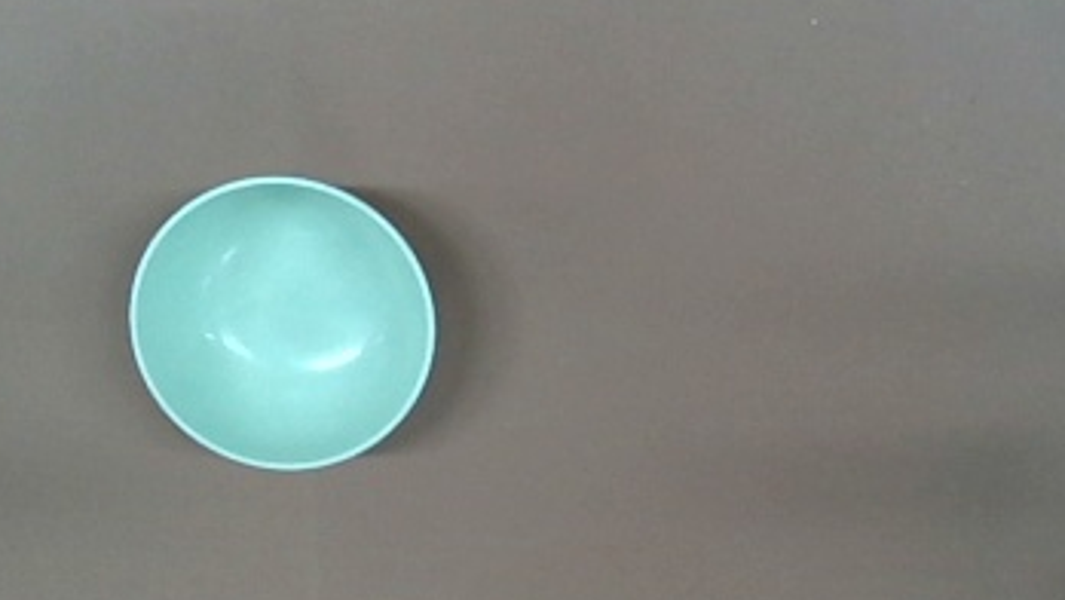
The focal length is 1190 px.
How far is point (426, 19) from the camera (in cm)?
55.1
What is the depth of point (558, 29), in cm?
55.2
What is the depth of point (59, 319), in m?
0.589
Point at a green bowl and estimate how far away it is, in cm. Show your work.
Location: (283, 316)
Edges: (133, 324), (433, 324)
Span in pixels = 433 - 133 = 300 px
True span: about 13.9 cm
Depth = focal length * true span / span in pixels = 1190 * 13.9 / 300 = 55.1 cm
